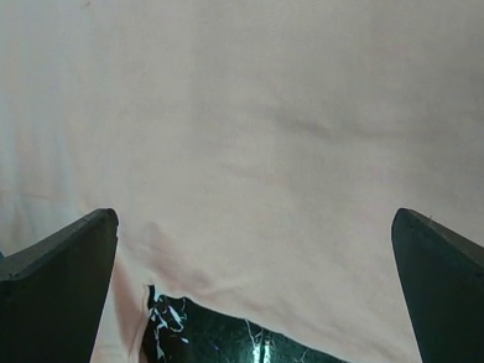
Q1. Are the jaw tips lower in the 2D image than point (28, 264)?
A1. No.

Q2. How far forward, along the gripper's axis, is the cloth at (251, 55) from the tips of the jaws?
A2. 11 cm.

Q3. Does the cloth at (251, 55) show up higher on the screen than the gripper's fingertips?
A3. Yes.

